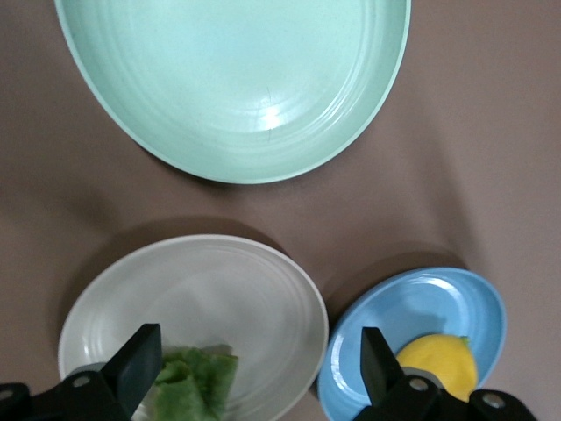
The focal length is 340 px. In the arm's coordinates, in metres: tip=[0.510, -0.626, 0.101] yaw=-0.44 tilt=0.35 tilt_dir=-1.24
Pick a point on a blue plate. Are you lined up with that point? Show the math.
Blue plate: pixel (433, 300)
Going straight down, the gripper lands at: (235, 254)
Error right in the picture ≈ 0.186 m
Error up in the picture ≈ -0.077 m
Picture right, in the arm's axes = (cos(yaw), sin(yaw)) = (cos(-0.44), sin(-0.44)) = (0.905, -0.426)
Picture up, in the arm's axes = (-sin(yaw), cos(yaw)) = (0.426, 0.905)
Move = error right * picture right + error up * picture up = 0.186 * (0.905, -0.426) + (-0.077) * (0.426, 0.905) = (0.136, -0.149) m
Goal = tip + move = (0.510, -0.626) + (0.136, -0.149) = (0.646, -0.775) m
Length of the move = sqrt(0.136^2 + (-0.149)^2) = 0.202 m
Lined up (within 0.02 m)? 0.202 >= 0.02, so no
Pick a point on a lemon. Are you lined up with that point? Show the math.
Lemon: pixel (444, 355)
Going straight down, the gripper lands at: (235, 254)
Error right in the picture ≈ 0.178 m
Error up in the picture ≈ -0.113 m
Picture right, in the arm's axes = (cos(yaw), sin(yaw)) = (cos(-0.44), sin(-0.44)) = (0.905, -0.426)
Picture up, in the arm's axes = (-sin(yaw), cos(yaw)) = (0.426, 0.905)
Move = error right * picture right + error up * picture up = 0.178 * (0.905, -0.426) + (-0.113) * (0.426, 0.905) = (0.113, -0.178) m
Goal = tip + move = (0.510, -0.626) + (0.113, -0.178) = (0.623, -0.804) m
Length of the move = sqrt(0.113^2 + (-0.178)^2) = 0.211 m
Lined up (within 0.02 m)? 0.211 >= 0.02, so no
